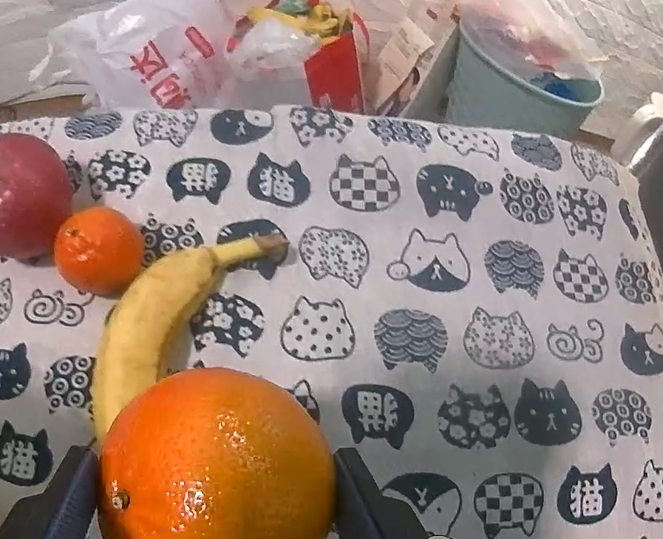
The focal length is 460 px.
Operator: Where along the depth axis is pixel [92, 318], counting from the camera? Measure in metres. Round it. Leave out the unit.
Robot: 0.23
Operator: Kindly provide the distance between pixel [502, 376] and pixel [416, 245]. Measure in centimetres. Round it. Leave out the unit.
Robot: 9
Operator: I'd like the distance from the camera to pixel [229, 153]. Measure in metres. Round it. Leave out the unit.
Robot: 0.27
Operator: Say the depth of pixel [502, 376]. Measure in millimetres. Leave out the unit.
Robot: 233
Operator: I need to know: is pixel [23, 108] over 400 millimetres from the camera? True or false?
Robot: True
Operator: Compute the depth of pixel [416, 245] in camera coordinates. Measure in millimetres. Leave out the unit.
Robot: 266
